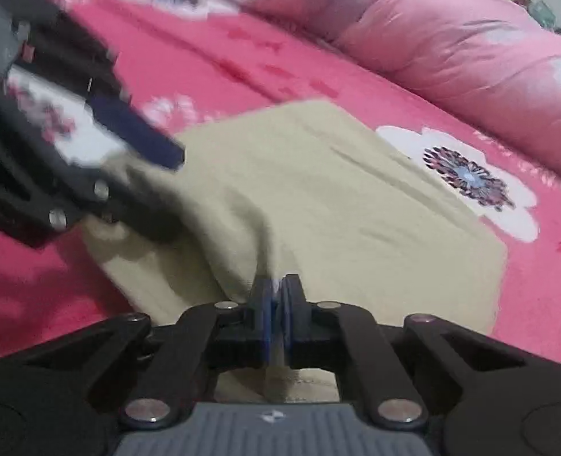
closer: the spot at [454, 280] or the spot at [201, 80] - the spot at [454, 280]
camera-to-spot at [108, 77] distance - 7.4 inches
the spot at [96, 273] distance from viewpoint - 8.1 inches
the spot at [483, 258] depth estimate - 10.8 inches
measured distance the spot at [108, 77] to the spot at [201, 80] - 11.0 inches
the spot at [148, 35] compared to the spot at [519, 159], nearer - the spot at [148, 35]
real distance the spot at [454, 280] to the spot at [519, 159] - 21.1 inches
